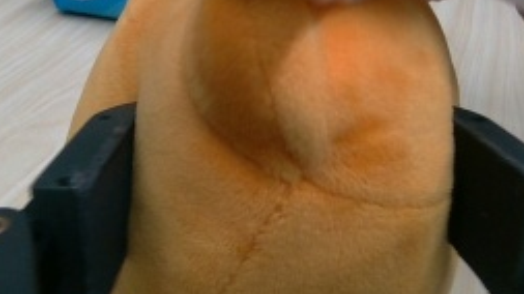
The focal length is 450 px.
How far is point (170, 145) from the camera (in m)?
0.078
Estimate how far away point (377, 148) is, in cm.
7.2
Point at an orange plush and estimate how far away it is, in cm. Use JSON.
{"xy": [295, 92], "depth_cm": 6.9}
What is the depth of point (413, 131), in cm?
7.4
